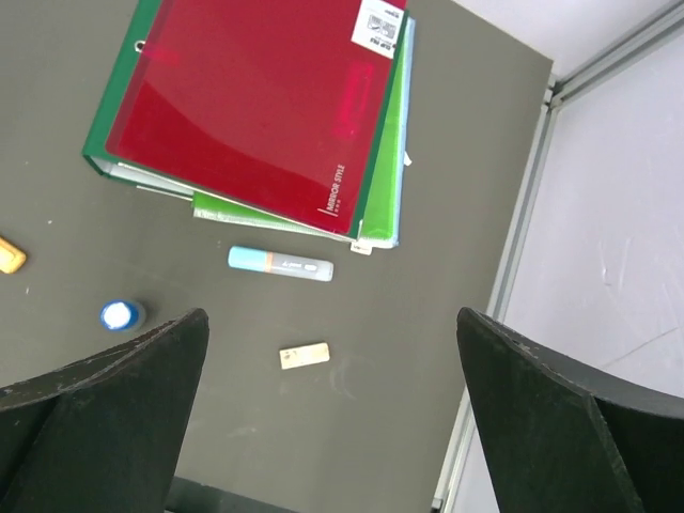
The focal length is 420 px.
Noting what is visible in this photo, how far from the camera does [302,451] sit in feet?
1.52

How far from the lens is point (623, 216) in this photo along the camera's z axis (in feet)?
1.55

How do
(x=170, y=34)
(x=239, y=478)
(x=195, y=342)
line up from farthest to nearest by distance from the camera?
(x=239, y=478)
(x=170, y=34)
(x=195, y=342)

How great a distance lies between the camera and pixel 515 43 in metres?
0.63

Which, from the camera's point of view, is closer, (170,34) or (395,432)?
(170,34)

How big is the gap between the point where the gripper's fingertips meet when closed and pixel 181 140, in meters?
0.33

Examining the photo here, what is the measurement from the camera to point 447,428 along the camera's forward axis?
51.4cm

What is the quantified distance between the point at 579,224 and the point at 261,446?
46.9 centimetres

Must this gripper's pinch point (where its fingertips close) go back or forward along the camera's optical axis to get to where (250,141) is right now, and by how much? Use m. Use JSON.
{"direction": "forward", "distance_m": 0.280}

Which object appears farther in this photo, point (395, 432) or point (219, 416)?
point (395, 432)

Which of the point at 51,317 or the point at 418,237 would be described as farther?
the point at 418,237

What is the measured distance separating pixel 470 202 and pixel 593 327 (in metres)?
0.21

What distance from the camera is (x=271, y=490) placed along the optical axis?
449 mm

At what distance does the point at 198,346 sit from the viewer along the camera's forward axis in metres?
0.14

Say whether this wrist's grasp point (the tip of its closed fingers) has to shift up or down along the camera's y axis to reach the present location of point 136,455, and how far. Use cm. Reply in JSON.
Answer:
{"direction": "down", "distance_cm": 2.5}

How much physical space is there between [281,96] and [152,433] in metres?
0.41

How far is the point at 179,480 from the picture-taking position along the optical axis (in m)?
0.43

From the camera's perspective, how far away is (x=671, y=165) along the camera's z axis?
1.437 feet

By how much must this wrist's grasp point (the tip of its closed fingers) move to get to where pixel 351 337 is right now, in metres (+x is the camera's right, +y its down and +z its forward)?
(0.015, 0.071, 0.347)

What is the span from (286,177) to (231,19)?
0.18 metres

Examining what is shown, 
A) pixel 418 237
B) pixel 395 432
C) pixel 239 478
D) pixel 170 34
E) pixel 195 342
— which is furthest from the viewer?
pixel 418 237

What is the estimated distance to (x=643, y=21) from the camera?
1.769 feet

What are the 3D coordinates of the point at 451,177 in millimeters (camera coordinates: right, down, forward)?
(148, -111, 565)

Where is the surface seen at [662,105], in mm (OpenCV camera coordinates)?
(371, -179, 480)

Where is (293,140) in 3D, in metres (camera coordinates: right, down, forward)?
(-0.052, -0.127, 0.446)

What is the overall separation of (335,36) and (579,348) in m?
0.45

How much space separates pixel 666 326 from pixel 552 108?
40.9 cm
